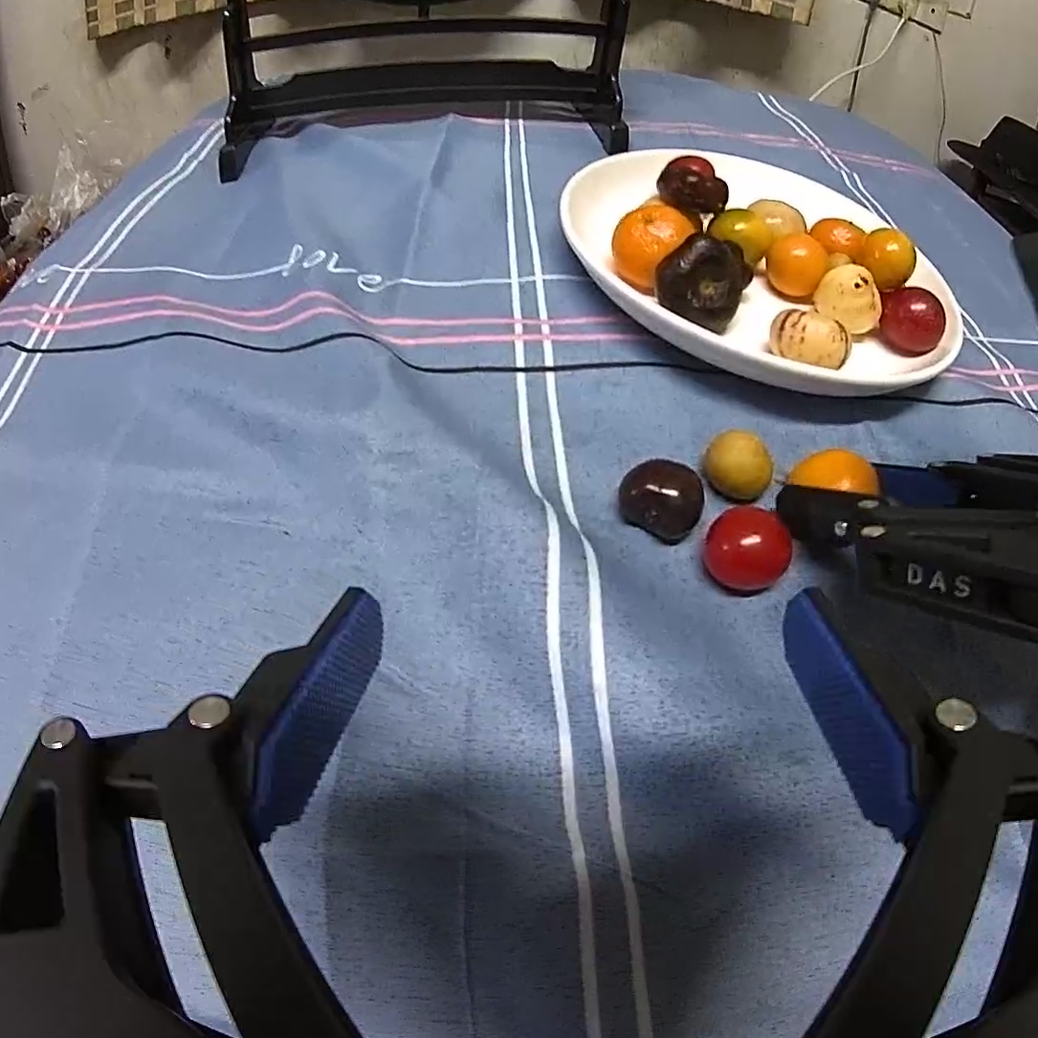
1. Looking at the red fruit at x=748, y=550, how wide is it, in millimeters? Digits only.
31
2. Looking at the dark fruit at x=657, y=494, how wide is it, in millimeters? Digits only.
32
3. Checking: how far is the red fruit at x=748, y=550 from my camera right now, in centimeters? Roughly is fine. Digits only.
19
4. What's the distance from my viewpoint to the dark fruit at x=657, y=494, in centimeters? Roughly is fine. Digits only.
21
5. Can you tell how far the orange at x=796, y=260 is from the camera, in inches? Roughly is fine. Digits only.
12
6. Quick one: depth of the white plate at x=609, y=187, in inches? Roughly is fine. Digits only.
14
